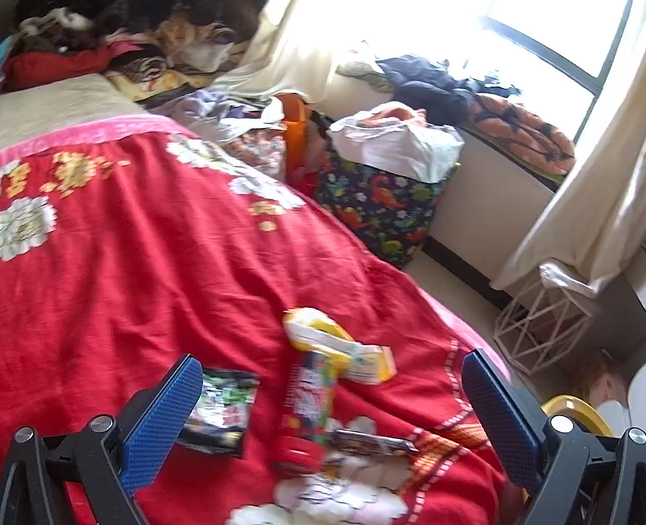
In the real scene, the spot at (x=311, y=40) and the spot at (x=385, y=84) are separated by 45.9 centimetres, point to point.
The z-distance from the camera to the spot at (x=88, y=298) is 20.8 centimetres.
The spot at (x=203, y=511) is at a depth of 13.2 centimetres.
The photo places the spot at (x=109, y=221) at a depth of 29.1 centimetres.
